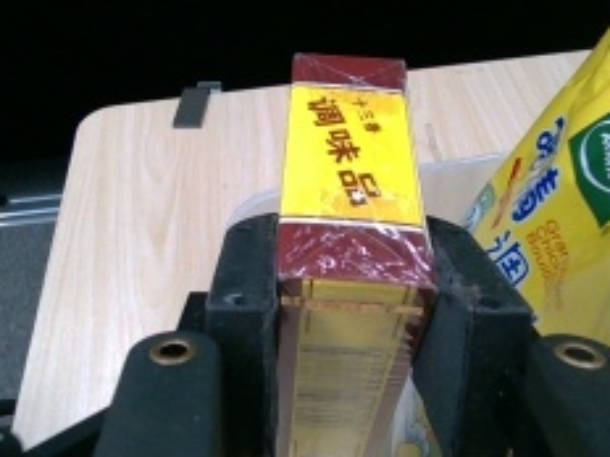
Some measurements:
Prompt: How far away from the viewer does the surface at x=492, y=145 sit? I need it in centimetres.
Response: 38.8 centimetres.

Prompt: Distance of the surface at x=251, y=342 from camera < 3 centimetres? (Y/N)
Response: N.

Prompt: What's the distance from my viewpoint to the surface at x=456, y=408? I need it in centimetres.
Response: 7.7 centimetres.

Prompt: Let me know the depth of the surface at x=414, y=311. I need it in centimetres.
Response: 8.4 centimetres.

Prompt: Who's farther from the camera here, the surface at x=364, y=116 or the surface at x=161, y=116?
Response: The surface at x=161, y=116.

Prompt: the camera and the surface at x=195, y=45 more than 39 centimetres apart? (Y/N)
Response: Y.

